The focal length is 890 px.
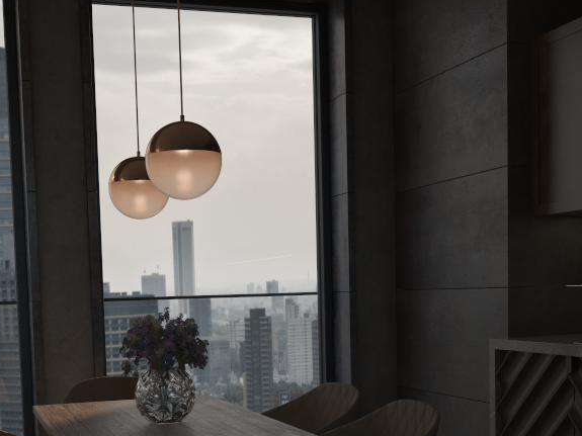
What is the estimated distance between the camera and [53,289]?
16.1 feet

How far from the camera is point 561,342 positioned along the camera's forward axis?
160 inches

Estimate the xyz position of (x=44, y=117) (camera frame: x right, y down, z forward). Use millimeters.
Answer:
(-1361, -548, 4992)

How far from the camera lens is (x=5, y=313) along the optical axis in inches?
199

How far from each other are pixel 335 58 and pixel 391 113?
1.59 ft

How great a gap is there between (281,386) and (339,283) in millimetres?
749

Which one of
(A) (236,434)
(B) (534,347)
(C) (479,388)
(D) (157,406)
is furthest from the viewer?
(C) (479,388)

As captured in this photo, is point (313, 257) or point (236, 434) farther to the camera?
point (313, 257)

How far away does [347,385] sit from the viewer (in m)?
3.58

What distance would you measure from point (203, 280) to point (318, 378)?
39.0 inches

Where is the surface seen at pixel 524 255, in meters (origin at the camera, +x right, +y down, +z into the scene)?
(1.17, 0.20, 4.60)

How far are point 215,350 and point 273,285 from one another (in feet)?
1.83

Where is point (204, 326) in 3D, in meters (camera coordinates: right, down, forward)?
(-0.53, 0.66, 5.49)

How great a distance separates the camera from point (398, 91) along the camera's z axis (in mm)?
5707

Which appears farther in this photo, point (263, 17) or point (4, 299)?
point (263, 17)

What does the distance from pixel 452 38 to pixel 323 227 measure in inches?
53.9

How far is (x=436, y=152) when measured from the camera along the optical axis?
5.25m

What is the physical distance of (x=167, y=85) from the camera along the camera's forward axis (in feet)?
18.2

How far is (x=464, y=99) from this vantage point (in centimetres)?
501

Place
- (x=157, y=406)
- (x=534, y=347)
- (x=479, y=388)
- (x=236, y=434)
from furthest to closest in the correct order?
1. (x=479, y=388)
2. (x=534, y=347)
3. (x=157, y=406)
4. (x=236, y=434)

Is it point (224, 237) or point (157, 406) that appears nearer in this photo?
point (157, 406)

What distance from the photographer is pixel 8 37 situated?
519cm

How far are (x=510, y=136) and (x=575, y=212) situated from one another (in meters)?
0.50
